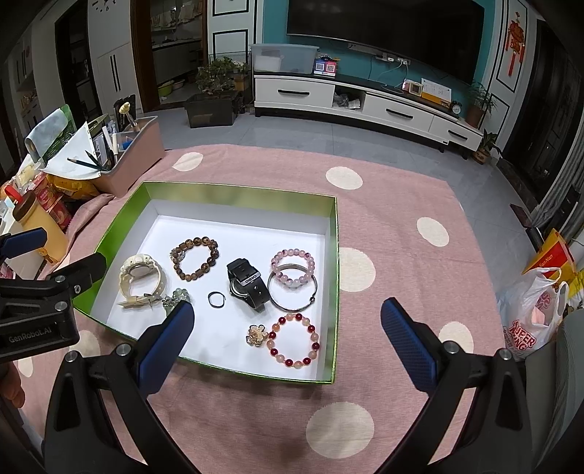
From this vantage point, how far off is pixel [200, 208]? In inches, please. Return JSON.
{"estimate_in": 11.9}
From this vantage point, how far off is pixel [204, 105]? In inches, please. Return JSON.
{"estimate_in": 54.9}
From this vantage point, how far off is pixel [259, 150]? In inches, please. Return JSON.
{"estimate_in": 17.7}
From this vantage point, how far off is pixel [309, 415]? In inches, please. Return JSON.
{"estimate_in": 6.8}
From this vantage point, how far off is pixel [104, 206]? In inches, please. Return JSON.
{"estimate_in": 13.1}
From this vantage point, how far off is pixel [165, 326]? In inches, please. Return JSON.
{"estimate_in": 3.0}
